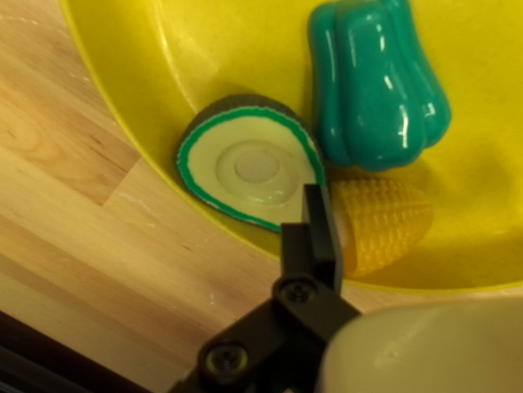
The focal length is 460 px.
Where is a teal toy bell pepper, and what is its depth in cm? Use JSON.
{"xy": [382, 110], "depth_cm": 14.6}
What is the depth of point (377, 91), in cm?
14.6
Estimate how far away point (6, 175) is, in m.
0.199
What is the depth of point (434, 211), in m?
0.193
